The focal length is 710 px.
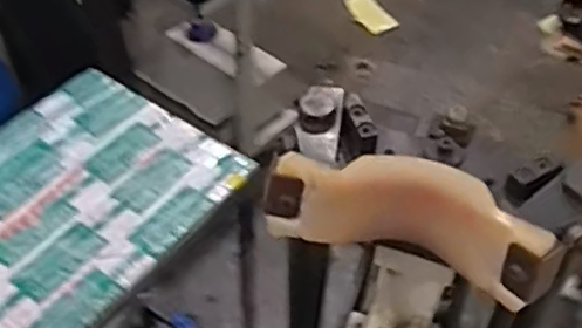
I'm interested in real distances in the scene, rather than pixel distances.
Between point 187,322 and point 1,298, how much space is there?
2.362ft

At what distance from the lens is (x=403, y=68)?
89.77 inches

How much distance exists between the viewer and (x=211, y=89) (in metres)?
2.02

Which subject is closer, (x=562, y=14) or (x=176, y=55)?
(x=562, y=14)

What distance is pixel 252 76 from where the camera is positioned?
173.4 cm

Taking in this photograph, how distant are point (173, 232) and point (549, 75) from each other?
5.616 ft

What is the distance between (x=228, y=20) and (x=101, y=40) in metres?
0.30

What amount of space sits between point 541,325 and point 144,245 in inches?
44.67

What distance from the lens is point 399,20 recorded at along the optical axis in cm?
243.1

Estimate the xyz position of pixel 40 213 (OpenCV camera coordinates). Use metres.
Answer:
(-0.314, 0.062, 0.895)

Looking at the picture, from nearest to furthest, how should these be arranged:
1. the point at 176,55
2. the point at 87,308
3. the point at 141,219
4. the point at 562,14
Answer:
the point at 87,308 → the point at 141,219 → the point at 562,14 → the point at 176,55

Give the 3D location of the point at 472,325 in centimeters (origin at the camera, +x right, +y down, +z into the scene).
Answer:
(21.5, 19.1, 83.4)

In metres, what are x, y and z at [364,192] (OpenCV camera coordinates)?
(0.052, 0.020, 0.496)

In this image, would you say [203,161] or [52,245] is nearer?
[52,245]

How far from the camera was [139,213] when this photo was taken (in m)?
0.90

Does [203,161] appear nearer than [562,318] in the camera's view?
Yes

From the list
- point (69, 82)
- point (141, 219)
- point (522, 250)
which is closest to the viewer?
point (522, 250)

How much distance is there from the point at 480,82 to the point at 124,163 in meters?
1.57

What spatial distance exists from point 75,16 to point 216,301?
2.311 feet

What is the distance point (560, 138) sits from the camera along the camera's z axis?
2.01 meters

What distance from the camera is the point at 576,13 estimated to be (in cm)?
134.7

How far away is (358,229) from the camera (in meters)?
0.52

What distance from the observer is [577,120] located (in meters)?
1.98
